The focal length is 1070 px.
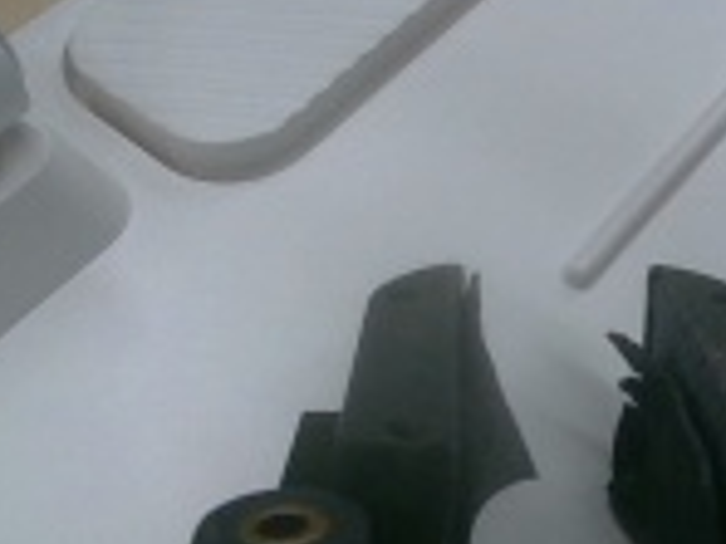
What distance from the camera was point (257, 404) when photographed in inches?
4.52

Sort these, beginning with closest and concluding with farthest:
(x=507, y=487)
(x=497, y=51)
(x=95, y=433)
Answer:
(x=507, y=487)
(x=95, y=433)
(x=497, y=51)

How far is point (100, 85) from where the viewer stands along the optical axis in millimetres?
138

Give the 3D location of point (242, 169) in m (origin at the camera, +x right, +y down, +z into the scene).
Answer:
(-0.014, -0.012, 0.132)

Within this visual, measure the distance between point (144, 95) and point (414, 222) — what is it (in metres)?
0.038

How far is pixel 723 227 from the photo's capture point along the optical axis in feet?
0.404

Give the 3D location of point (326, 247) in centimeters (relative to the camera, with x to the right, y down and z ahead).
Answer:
(-0.4, -0.3, 12.5)

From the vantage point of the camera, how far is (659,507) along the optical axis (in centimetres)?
8.6

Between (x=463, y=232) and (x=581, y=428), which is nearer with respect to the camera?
(x=581, y=428)

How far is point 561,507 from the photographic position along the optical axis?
9.1cm

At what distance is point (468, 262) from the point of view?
123 mm

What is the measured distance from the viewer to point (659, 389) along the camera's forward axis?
8.7cm

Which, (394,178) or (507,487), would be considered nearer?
(507,487)

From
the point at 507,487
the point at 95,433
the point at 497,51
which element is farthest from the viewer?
the point at 497,51

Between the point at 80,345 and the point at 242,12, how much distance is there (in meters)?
0.050

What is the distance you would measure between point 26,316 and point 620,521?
0.229 feet

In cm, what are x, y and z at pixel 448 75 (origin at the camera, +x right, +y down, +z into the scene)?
(1.1, -2.5, 13.9)

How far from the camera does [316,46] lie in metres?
0.137

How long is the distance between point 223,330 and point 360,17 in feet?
0.153

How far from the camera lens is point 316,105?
0.133m

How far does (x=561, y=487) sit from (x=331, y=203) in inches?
1.98

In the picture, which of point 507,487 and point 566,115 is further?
point 566,115

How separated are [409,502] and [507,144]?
7.4 centimetres
